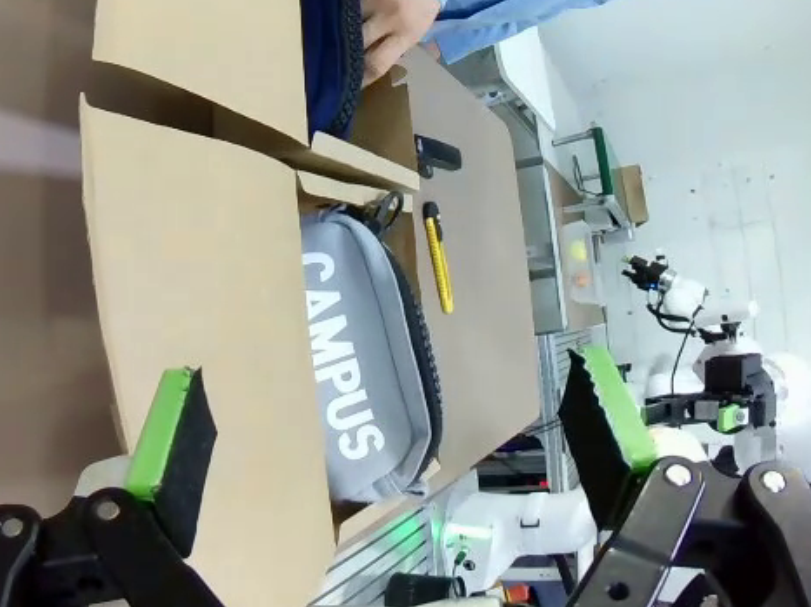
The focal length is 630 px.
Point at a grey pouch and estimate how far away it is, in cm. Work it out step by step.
Position in the image: (369, 338)
Edges: (355, 212), (392, 495)
Apparent span = √((392 - 355)² + (495 - 212)²) = 285 px
Real span ≈ 18.9 cm
Depth = focal length · real span / apparent span = 630 · 18.9 / 285 = 41.8 cm
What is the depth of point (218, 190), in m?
0.30
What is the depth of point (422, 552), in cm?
93.6
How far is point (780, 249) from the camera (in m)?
2.67
